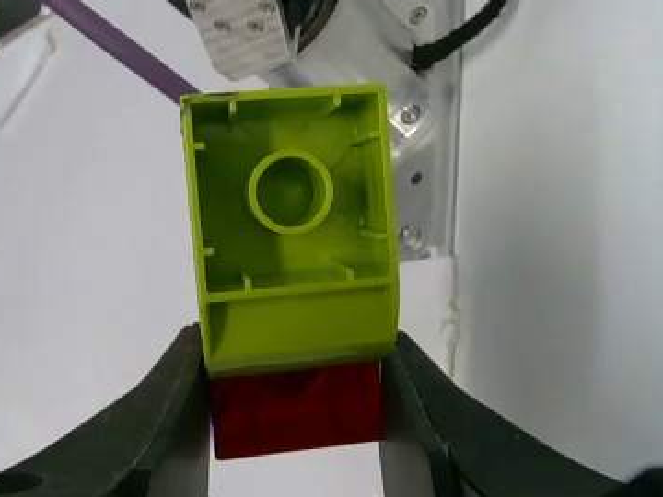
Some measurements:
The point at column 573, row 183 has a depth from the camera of 30.4 cm.
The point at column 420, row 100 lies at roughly 35.4 cm from the camera.
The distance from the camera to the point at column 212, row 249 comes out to 11.2 cm.
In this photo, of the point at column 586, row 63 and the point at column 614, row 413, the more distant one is the point at column 586, row 63.
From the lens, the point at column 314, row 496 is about 32.1 cm away.
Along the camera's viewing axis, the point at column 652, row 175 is 28.4 cm out.
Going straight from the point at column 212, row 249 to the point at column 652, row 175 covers 22.6 cm.
